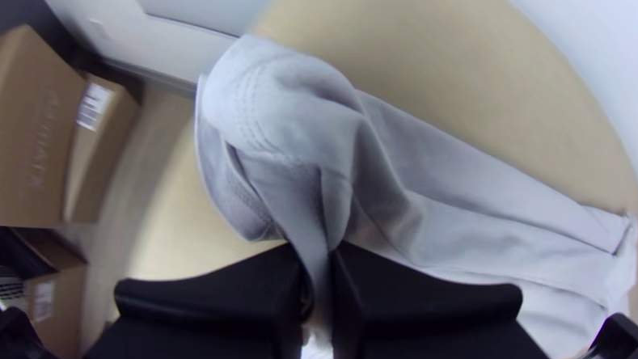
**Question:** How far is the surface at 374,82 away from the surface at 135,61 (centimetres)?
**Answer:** I'd say 104.3 centimetres.

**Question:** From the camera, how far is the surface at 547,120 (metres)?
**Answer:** Roughly 0.208 metres.

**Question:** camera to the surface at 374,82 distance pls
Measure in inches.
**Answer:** Approximately 6.4 inches.

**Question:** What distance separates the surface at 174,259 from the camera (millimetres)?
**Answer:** 125 millimetres or so.

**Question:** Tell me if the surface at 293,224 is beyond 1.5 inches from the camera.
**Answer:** Yes.

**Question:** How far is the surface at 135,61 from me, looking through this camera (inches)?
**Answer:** Roughly 32.0 inches from the viewpoint.

